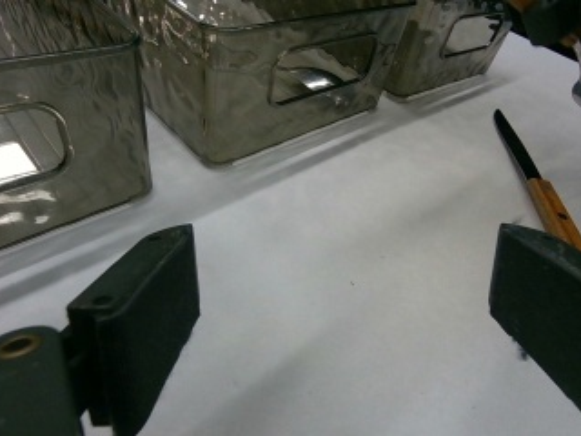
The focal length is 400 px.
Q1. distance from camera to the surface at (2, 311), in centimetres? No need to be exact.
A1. 15 centimetres

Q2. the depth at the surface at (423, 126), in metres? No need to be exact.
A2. 0.29 metres

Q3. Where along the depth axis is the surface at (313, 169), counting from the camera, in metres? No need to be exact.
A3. 0.24 metres

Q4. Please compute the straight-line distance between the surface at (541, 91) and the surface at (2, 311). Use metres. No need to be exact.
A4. 0.45 metres

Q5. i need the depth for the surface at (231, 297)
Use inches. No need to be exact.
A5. 7 inches

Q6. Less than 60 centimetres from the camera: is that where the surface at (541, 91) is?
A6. yes

